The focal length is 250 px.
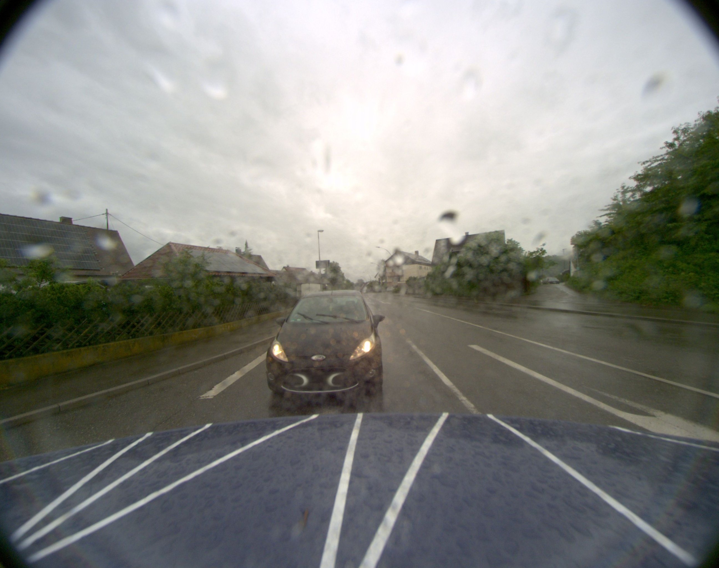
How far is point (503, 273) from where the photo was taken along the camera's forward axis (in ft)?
68.3

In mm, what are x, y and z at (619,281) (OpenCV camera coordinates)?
(14546, -317, 14212)

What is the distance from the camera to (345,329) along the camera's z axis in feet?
13.5

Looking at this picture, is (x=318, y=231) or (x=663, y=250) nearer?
(x=663, y=250)

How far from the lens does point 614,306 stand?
1336 centimetres

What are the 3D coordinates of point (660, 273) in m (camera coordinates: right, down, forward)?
(14.31, -0.64, 12.07)

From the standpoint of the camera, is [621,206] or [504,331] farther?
[621,206]

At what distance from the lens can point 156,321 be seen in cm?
665

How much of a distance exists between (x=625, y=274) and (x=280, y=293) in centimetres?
1999

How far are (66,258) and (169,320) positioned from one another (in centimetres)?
2346

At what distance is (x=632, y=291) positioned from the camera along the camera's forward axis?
12364 millimetres

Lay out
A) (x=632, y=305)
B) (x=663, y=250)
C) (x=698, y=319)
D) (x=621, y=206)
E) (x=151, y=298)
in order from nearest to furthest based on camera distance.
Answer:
(x=151, y=298), (x=698, y=319), (x=632, y=305), (x=663, y=250), (x=621, y=206)

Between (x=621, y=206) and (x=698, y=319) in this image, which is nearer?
(x=698, y=319)

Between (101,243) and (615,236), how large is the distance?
45.2 m

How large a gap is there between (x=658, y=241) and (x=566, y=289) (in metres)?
9.17

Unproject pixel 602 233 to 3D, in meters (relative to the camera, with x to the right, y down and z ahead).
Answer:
(20.70, -4.55, 21.61)

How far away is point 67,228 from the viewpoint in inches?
877

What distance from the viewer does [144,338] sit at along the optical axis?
21.0 ft

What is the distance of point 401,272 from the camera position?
68819 mm

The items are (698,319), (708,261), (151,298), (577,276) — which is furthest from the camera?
(577,276)

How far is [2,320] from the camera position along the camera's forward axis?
4.46 m

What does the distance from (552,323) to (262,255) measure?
181 feet

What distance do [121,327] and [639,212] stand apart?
22.5 meters
